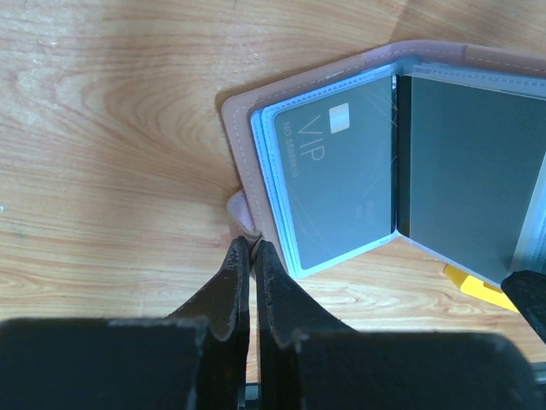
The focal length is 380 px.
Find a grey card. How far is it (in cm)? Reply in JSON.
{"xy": [333, 131], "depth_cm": 15.1}
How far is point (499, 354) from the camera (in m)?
0.032
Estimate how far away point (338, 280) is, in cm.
21.8
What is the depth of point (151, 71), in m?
0.126
